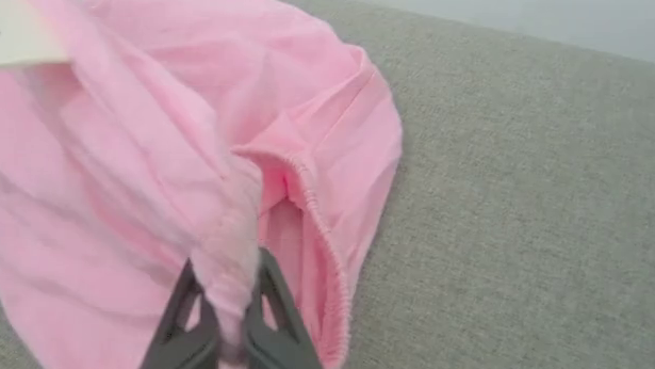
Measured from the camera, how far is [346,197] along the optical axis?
0.754 feet

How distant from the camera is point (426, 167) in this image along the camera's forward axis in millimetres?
261

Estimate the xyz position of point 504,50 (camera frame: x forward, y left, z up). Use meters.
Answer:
(0.369, -0.113, 0.087)

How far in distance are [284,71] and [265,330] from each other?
0.696 feet

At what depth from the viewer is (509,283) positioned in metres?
0.218

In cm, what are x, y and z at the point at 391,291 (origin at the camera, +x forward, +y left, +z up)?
(20.9, -2.4, -4.2)

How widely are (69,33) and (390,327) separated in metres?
0.150

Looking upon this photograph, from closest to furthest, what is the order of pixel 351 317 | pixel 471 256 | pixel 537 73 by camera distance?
pixel 351 317
pixel 471 256
pixel 537 73

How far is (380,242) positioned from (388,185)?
1.14 inches

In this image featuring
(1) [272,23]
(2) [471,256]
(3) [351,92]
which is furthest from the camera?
(1) [272,23]

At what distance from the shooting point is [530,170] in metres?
0.267

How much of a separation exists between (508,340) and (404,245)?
51mm

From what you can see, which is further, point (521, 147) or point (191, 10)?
point (191, 10)

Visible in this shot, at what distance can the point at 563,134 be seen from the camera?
0.956 feet

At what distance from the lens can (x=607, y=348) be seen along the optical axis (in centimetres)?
20.3

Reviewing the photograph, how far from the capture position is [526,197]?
0.253 meters

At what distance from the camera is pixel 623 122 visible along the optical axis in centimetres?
30.7

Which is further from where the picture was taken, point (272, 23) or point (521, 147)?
point (272, 23)

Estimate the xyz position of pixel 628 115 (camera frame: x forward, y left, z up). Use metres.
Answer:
(0.314, -0.160, 0.037)

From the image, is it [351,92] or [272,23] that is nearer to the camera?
[351,92]

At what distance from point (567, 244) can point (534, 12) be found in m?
0.325

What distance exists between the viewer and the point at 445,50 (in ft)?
1.177

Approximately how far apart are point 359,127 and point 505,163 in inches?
2.83
